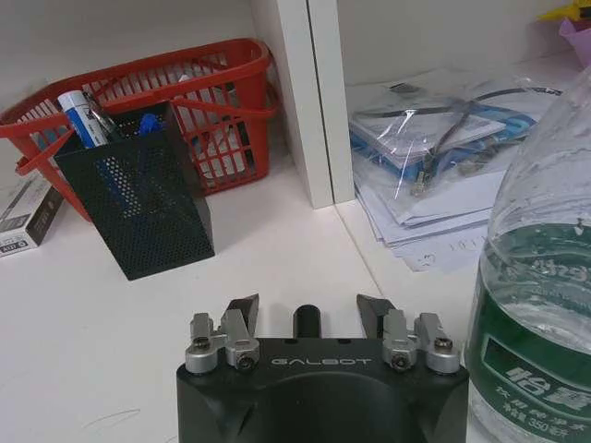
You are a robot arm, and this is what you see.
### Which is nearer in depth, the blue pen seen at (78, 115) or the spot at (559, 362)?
spot at (559, 362)

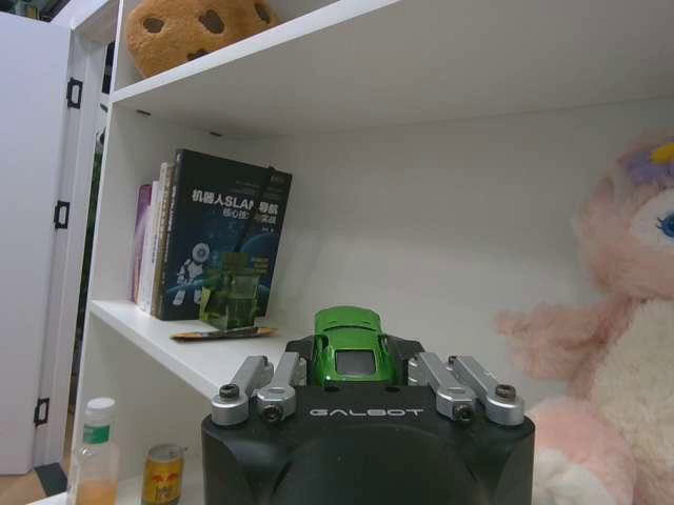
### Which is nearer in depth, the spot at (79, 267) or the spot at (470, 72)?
spot at (470, 72)

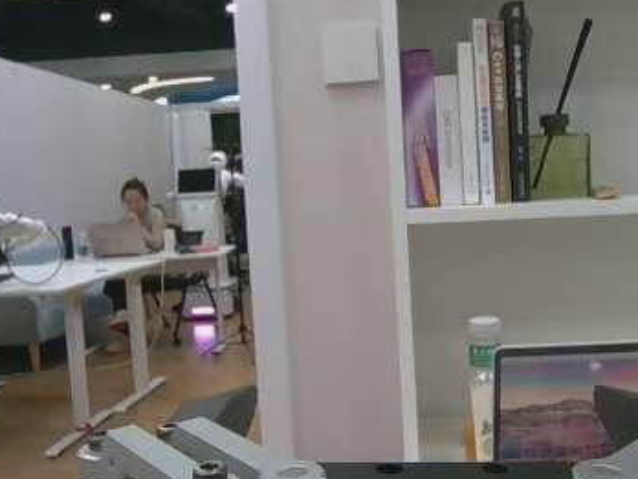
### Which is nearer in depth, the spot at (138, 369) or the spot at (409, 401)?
spot at (409, 401)

